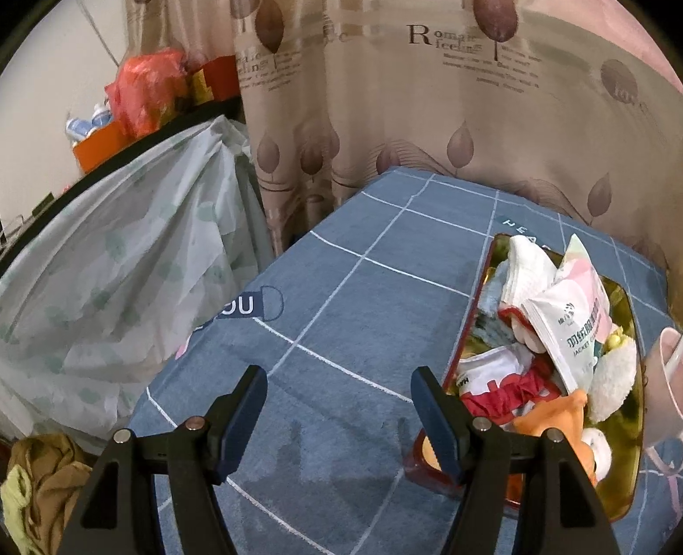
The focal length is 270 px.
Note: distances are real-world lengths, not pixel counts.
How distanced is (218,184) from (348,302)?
1.609ft

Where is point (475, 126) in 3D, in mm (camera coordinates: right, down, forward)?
(228, -263, 367)

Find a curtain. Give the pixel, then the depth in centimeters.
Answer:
(431,104), 38.3 centimeters

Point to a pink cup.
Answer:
(670, 384)

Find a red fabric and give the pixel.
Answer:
[510, 393]

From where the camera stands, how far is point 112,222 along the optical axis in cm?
38.9

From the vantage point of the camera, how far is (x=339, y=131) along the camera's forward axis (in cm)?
45.4

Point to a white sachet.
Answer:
[571, 332]

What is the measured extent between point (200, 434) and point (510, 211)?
1.495 feet

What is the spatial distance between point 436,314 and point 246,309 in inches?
7.02

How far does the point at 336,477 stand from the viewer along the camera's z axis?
0.139 m

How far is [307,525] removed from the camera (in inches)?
4.49

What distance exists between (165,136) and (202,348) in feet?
1.731

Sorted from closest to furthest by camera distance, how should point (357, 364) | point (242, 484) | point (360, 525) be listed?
point (360, 525) < point (242, 484) < point (357, 364)

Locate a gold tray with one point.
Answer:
(624,485)

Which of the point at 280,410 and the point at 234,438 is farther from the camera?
the point at 280,410

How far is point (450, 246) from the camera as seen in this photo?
305 millimetres

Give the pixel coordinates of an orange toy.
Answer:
[558, 419]

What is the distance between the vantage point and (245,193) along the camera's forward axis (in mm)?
627

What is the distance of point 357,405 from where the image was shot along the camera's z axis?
0.585 ft

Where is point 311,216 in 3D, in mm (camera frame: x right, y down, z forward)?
(-81, -163, 701)

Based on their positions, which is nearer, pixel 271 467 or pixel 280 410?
pixel 271 467

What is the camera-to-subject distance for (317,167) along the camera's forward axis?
2.041 ft
